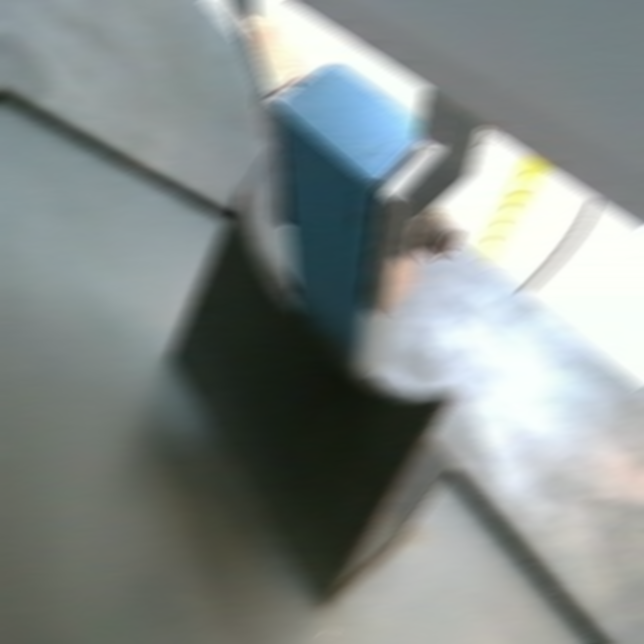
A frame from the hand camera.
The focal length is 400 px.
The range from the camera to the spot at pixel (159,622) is 10.4 centimeters.
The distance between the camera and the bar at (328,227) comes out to 13.3 centimeters.
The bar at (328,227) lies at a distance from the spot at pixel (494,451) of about 28.2 centimeters.
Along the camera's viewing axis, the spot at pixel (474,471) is 33.5 centimeters out.
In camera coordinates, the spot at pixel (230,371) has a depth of 18.1 centimeters.
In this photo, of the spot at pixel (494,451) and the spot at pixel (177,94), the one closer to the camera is the spot at pixel (494,451).
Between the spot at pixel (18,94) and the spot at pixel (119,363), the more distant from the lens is the spot at pixel (18,94).
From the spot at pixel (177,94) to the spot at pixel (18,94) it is 16.7 centimeters.
